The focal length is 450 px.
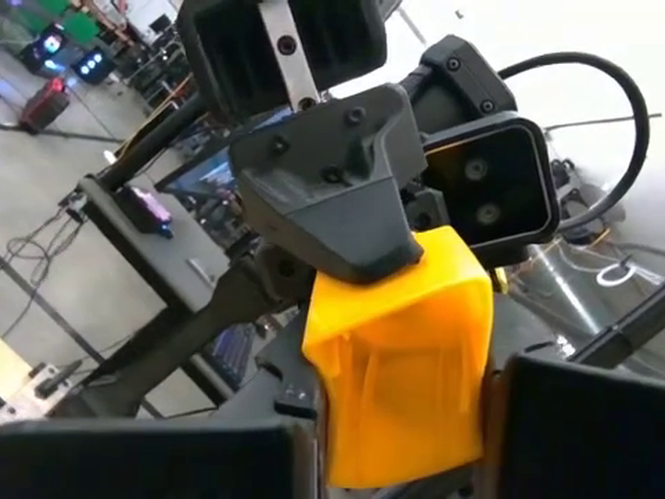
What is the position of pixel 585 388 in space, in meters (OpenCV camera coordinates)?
(0.028, 0.016, 0.052)

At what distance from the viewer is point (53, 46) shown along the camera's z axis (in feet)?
13.150

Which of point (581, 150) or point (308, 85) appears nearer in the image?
point (308, 85)

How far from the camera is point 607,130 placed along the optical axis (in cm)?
321.8

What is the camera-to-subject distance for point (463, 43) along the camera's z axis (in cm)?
23.1

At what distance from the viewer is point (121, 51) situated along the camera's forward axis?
4665 mm

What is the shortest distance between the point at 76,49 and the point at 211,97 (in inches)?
201.26

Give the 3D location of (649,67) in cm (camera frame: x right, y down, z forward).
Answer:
(174.7, -100.8, 260.1)

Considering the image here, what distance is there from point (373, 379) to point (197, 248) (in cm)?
132.4

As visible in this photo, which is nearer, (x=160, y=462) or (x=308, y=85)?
(x=160, y=462)

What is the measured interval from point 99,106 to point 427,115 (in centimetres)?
509.0

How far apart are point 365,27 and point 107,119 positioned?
16.363 ft

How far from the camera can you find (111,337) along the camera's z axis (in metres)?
2.356

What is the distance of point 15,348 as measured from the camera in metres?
1.771

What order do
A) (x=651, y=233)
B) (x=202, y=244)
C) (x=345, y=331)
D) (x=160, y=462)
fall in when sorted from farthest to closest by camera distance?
1. (x=651, y=233)
2. (x=202, y=244)
3. (x=345, y=331)
4. (x=160, y=462)

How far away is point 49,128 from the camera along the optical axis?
3.490 meters

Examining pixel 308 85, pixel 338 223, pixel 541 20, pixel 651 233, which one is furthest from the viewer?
pixel 651 233

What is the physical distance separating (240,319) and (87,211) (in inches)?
27.35

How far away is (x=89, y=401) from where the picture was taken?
521 mm

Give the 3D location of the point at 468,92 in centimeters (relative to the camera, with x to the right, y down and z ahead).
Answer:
(6.8, -7.8, 22.9)

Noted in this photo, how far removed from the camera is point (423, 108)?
0.761 ft

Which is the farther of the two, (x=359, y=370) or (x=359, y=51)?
(x=359, y=51)

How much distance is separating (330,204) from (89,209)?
1.077 meters
